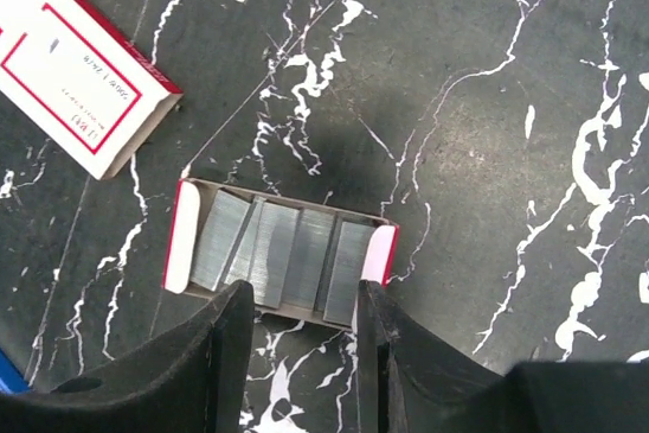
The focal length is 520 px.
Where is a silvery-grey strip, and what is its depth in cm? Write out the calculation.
Location: (225, 220)
Edge pixels: (200, 284), (235, 196)
Size in pixels = √((235 − 200)² + (284 − 196)²) = 95 px
Actual size ≈ 3.3 cm
Depth = focal length × actual size ÷ size in pixels = 520 × 3.3 ÷ 95 = 18.1 cm
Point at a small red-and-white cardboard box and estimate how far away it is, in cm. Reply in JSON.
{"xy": [197, 190], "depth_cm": 16.6}
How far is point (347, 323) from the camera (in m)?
0.181
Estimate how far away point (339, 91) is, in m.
0.169
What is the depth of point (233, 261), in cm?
17.4
